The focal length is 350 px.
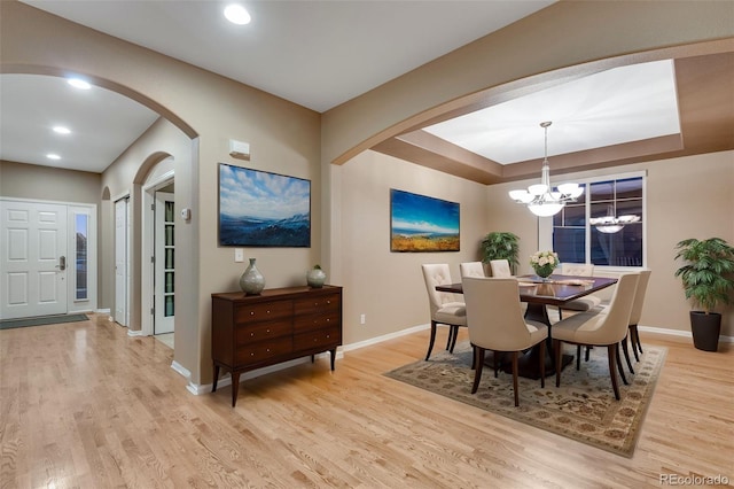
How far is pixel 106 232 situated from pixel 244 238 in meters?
5.22

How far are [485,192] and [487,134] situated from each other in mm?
2391

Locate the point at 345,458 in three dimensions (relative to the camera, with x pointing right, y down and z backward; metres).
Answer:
(-0.12, 1.24, -2.05)

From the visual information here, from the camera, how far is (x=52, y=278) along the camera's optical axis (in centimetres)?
635

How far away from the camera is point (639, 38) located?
6.31 ft

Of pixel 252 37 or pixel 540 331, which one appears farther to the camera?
pixel 540 331

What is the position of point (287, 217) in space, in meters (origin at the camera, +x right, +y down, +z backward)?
(-0.82, -0.28, -3.61)

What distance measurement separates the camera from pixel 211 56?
282cm

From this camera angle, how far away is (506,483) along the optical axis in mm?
1810

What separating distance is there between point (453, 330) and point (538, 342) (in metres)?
1.18

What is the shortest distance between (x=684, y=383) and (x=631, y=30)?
2977 millimetres

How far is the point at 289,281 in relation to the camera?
11.9 ft

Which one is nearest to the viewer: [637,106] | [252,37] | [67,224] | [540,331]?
[252,37]

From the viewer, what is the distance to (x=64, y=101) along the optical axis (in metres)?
3.67

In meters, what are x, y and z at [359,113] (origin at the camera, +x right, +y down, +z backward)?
(-0.07, -1.32, -3.53)

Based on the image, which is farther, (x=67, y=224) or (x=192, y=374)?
(x=67, y=224)

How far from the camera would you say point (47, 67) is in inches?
89.0

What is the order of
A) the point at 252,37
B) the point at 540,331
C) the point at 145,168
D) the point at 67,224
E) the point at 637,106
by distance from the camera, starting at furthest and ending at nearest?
1. the point at 67,224
2. the point at 145,168
3. the point at 637,106
4. the point at 540,331
5. the point at 252,37

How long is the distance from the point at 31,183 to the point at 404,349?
276 inches

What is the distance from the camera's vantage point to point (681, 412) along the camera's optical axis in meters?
2.55

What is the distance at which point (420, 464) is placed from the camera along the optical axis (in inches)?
78.1

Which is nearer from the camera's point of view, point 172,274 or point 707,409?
point 707,409

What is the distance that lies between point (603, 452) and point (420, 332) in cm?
315
